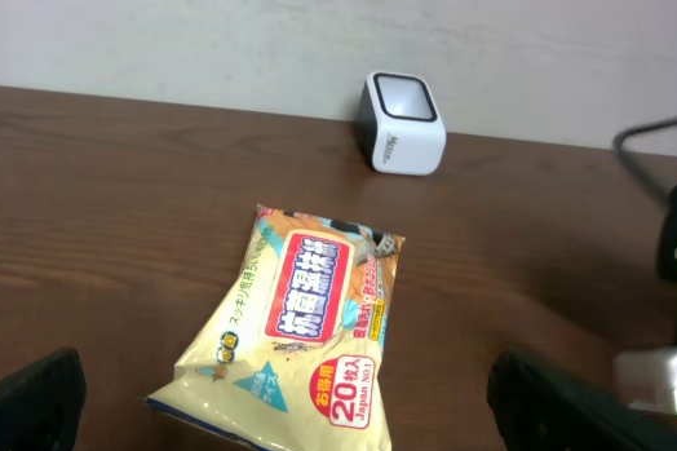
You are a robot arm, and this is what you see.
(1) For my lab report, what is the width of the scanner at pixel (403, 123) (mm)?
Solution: 109 mm, roughly.
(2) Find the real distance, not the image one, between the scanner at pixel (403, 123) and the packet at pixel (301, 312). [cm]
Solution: 29.6 cm or so.
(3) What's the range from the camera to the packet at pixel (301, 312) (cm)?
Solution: Its depth is about 24.5 cm.
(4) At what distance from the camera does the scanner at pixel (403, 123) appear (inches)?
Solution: It's about 18.2 in away.
